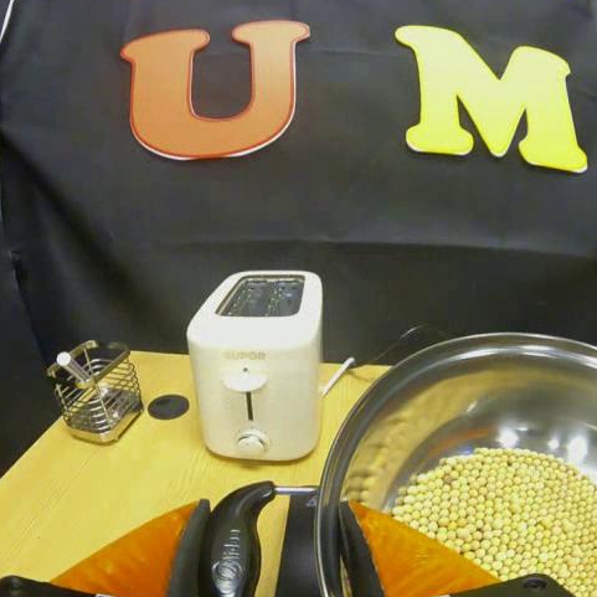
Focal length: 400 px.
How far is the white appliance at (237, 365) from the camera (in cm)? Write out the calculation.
Real span ≈ 12.3 cm
Opposite edges: (193, 365), (319, 365)
Span in pixels = 319 − 193 = 126 px
Distance from the camera = focal length × real span ÷ span in pixels = 400 × 12.3 ÷ 126 = 39.0 cm
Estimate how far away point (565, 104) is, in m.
0.50
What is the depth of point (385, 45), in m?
0.51
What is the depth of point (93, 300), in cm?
70.6
